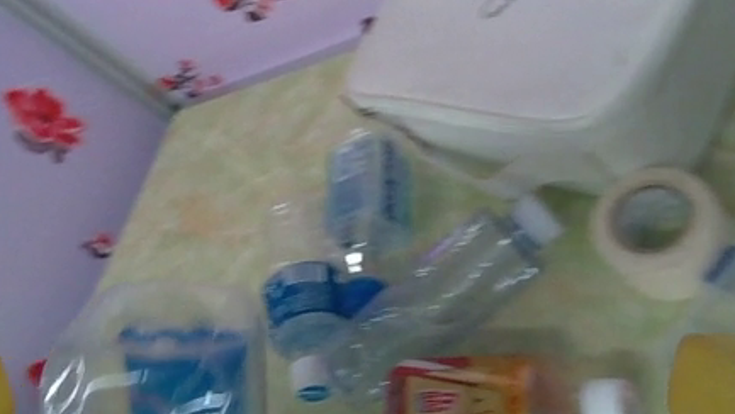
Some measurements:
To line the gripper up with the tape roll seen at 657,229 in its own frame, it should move 18.0 cm to the right and 13.5 cm down.
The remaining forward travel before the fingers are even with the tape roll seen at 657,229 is 23.2 cm.
